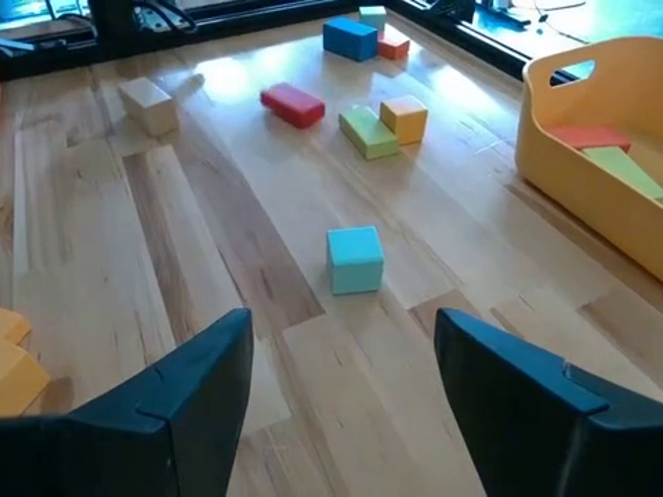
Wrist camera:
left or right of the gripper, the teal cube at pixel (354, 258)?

right

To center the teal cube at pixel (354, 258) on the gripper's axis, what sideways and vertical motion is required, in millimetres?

16 to the right / 40 down

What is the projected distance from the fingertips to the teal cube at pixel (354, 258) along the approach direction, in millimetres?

145

